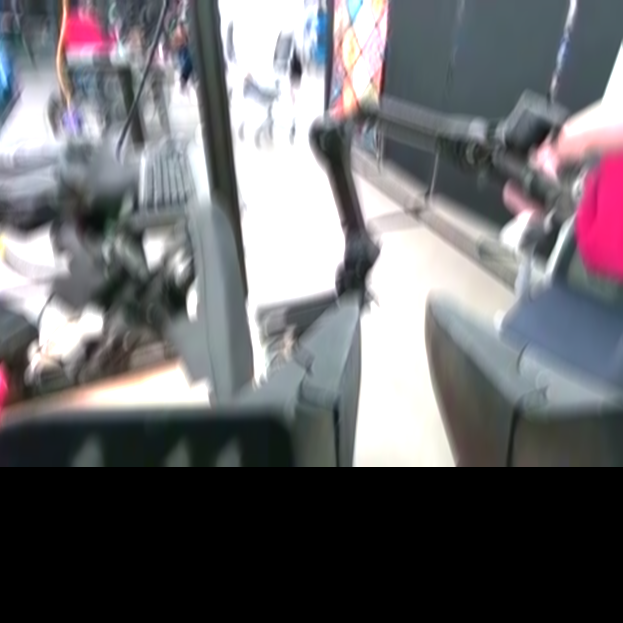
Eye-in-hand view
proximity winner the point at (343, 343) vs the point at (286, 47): The point at (343, 343).
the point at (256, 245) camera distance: 2.81 metres.
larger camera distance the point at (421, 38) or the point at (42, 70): The point at (42, 70).
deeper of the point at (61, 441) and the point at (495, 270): The point at (495, 270).
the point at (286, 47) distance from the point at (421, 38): 1.65 metres.
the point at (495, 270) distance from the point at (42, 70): 4.99 metres.
